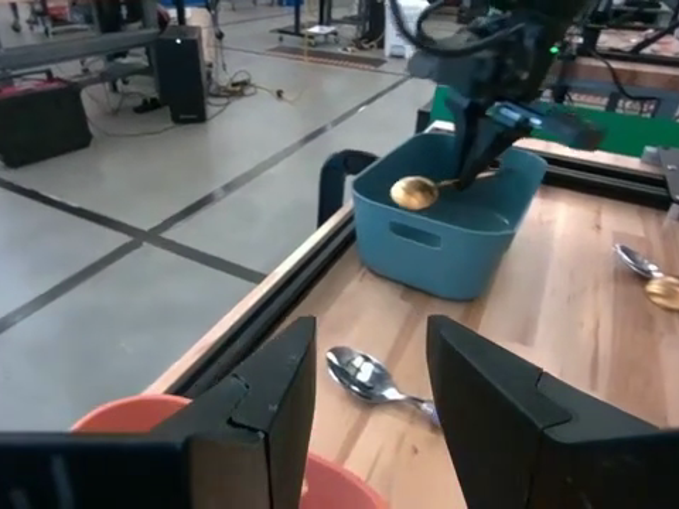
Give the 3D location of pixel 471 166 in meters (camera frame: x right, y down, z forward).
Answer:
(0.123, -0.082, 0.427)

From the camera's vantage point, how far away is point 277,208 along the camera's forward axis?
2381 millimetres

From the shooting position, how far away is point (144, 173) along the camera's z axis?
8.687ft

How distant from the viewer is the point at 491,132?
398 millimetres

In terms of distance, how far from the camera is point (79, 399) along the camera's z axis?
4.453 ft

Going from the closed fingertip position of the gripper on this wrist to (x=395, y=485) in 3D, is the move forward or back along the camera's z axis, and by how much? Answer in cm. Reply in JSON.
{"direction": "forward", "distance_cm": 15.2}

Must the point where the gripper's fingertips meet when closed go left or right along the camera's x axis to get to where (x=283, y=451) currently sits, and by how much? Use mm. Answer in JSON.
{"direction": "left", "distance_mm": 17}

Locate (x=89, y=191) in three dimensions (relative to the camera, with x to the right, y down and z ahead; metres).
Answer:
(-1.334, -0.337, 2.423)

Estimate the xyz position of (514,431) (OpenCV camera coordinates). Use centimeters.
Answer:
(2.5, 2.6, 6.6)

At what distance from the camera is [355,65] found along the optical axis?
488.8 centimetres

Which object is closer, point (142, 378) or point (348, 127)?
point (142, 378)

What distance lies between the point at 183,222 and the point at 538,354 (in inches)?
82.09

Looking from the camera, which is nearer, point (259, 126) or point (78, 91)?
point (78, 91)

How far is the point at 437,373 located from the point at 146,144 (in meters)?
3.247

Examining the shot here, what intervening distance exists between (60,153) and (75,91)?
0.387 m

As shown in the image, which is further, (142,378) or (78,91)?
(78,91)

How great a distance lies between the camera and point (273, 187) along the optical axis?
2576 millimetres

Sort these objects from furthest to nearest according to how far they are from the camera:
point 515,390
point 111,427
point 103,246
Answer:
point 103,246
point 111,427
point 515,390

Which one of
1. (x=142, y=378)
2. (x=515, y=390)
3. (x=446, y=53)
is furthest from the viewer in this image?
(x=142, y=378)

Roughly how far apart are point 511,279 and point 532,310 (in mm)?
45

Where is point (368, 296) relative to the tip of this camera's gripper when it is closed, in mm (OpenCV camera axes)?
(17, 17, 296)

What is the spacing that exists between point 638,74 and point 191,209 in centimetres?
192.4

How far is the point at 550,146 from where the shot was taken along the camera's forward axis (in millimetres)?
699

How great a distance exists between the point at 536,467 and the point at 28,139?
3197 mm

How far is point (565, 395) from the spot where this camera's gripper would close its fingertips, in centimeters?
4.9

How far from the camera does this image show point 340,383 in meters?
0.318

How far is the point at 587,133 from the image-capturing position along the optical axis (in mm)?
346
